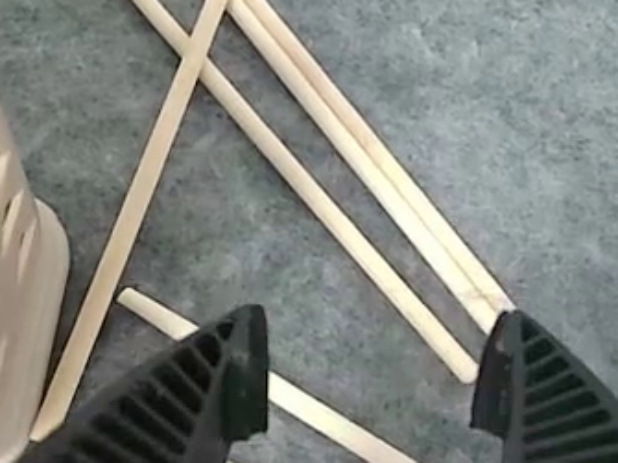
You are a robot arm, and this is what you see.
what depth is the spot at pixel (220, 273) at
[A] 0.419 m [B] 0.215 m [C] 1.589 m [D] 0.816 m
B
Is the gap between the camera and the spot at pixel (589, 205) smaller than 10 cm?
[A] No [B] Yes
A
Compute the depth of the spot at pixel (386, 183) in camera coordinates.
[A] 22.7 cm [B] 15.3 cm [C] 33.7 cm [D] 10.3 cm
A
